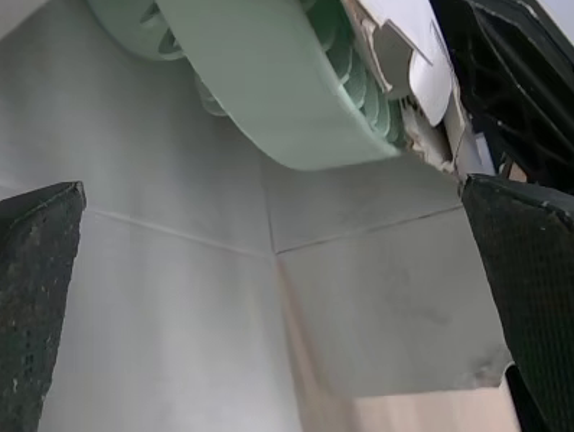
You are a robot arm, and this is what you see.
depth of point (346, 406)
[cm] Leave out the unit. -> 26.3
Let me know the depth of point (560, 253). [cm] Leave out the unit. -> 7.5
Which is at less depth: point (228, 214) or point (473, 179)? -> point (473, 179)
